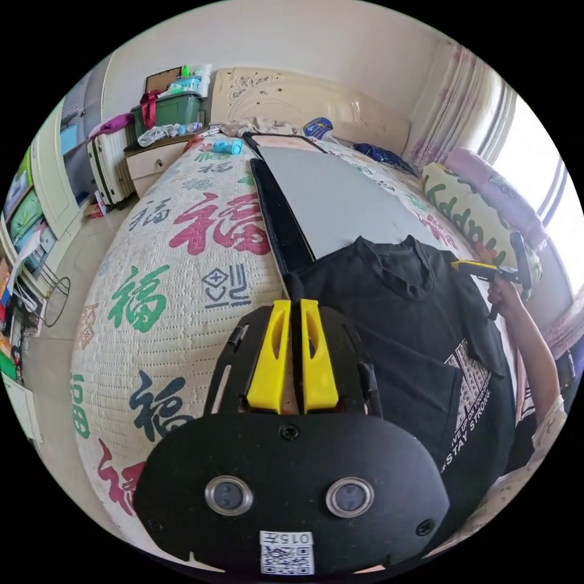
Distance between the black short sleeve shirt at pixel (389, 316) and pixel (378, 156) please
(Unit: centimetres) Roughly 214.8cm
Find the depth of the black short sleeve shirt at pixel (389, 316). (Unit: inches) Roughly 9.9in
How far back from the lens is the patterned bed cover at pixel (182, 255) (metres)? Roughly 0.272m
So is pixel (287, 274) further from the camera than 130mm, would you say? Yep
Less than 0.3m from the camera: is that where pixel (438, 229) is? Nope
